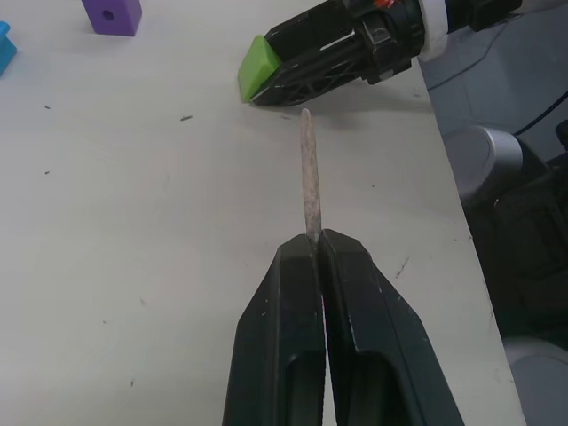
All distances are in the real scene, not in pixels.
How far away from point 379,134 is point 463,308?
4.41 inches

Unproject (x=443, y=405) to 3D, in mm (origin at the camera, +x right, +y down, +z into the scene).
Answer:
(25, 30, 54)

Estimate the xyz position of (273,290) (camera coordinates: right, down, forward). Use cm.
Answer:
(-0.2, 1.6, 7.1)

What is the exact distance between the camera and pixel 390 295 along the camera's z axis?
0.227 feet

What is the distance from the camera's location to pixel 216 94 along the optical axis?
0.740 feet

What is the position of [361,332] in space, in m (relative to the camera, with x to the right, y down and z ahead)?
(0.014, 0.021, 0.061)

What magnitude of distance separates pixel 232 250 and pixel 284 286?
0.361 ft

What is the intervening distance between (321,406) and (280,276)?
25 millimetres

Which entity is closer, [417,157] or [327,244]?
[327,244]

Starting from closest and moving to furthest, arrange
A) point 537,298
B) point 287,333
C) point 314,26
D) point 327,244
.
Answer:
1. point 287,333
2. point 327,244
3. point 314,26
4. point 537,298

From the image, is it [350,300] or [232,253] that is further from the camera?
[232,253]

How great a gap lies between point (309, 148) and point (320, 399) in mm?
77

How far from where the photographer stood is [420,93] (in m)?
0.24

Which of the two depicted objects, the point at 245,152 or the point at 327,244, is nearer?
the point at 327,244

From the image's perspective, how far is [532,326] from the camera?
12.41 inches

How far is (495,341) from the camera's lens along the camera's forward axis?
166mm

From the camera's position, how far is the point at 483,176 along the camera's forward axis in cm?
37.1

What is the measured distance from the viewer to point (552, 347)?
28.3 centimetres

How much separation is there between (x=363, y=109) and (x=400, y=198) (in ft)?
0.23

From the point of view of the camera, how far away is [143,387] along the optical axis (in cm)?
14.5

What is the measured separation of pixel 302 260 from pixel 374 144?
0.517 feet

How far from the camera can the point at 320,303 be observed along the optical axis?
0.07 m

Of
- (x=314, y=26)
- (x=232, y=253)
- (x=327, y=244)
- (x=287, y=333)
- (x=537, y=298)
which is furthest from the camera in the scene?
(x=537, y=298)
